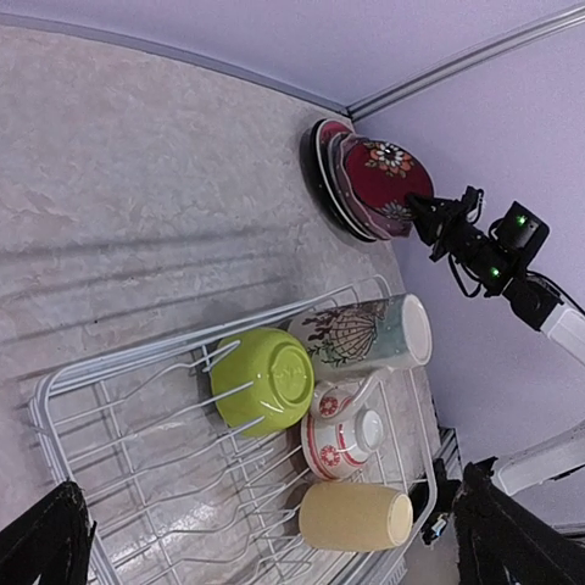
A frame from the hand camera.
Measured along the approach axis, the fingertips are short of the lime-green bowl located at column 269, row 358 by 254 millimeters.
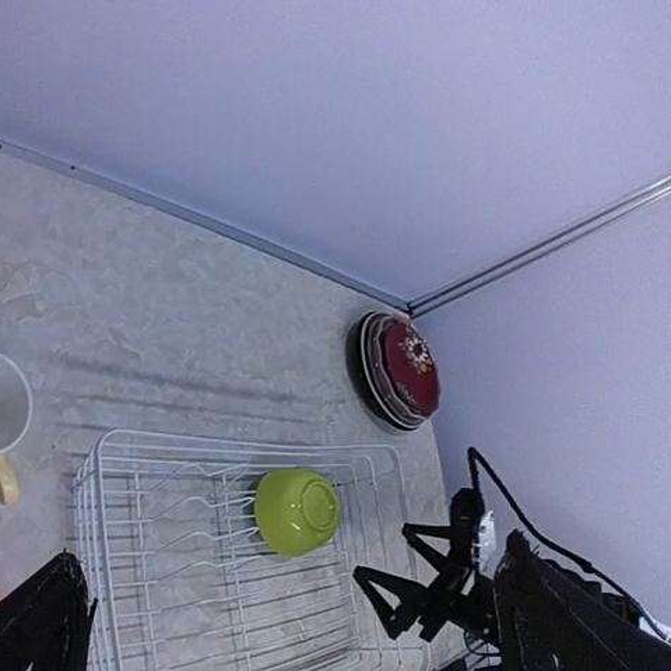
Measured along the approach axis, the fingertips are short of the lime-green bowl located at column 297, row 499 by 330 millimeters.
